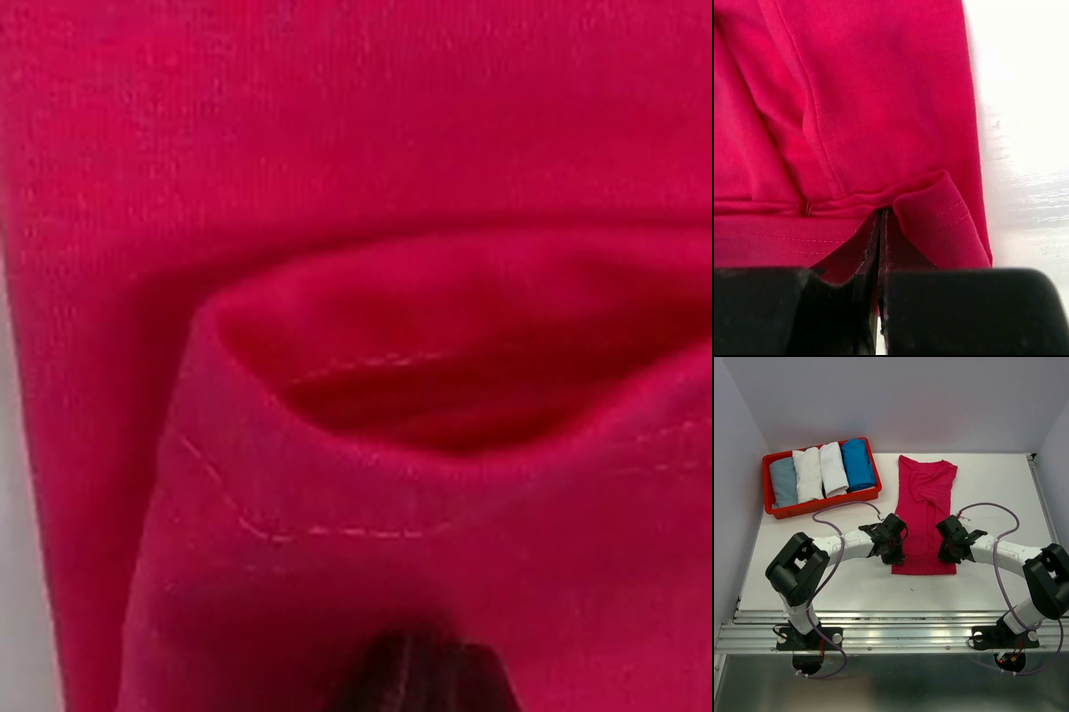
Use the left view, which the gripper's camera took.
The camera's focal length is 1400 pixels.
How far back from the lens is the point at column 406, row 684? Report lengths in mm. Looks like 125 millimetres.
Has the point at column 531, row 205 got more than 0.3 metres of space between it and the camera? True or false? False
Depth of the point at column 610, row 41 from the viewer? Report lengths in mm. Close to 128 millimetres.
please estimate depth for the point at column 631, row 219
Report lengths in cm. Maybe 13.7 centimetres.
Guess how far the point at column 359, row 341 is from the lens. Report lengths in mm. 132 millimetres or so.
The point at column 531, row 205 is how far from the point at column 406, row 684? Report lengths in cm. ~4.6 centimetres
